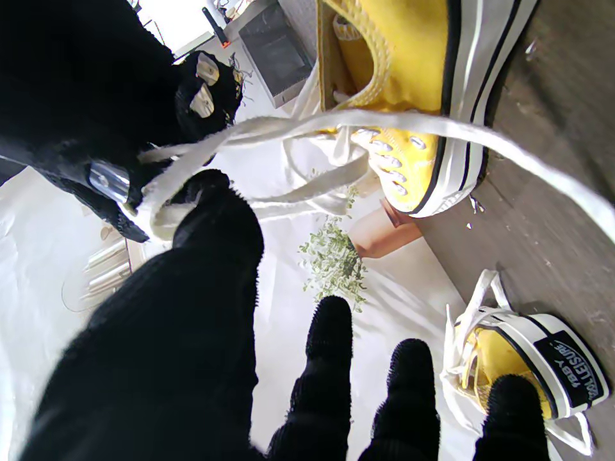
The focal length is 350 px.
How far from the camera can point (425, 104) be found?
12.7 cm

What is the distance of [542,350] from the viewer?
19.1cm

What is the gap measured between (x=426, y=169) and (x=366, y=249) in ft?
1.350

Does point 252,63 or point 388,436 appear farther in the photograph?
point 252,63

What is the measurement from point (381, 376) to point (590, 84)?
0.481 m

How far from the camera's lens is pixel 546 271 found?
19.5 centimetres

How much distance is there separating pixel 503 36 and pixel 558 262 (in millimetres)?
122

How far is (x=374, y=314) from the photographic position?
0.545 m

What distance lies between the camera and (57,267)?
30.85 inches

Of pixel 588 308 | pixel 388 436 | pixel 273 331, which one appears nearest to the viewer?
pixel 388 436

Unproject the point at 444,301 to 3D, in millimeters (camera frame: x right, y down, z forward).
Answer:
(202, 106, 510)

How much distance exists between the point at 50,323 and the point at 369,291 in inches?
27.10

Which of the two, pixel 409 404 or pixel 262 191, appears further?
pixel 262 191

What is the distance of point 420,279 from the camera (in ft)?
1.761

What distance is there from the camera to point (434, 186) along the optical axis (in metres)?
0.196

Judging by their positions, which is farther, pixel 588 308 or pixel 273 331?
pixel 273 331

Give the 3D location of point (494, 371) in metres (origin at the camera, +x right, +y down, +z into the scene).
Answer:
(0.113, 0.086, 0.208)

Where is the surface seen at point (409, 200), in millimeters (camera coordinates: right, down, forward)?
(66, -19, 231)

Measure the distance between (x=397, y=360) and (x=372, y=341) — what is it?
42.2cm

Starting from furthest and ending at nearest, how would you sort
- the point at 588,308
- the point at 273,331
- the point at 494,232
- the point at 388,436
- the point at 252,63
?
the point at 252,63 → the point at 273,331 → the point at 494,232 → the point at 588,308 → the point at 388,436

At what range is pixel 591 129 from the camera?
0.113 m

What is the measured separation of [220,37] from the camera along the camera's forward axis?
0.871m

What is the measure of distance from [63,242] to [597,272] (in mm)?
953
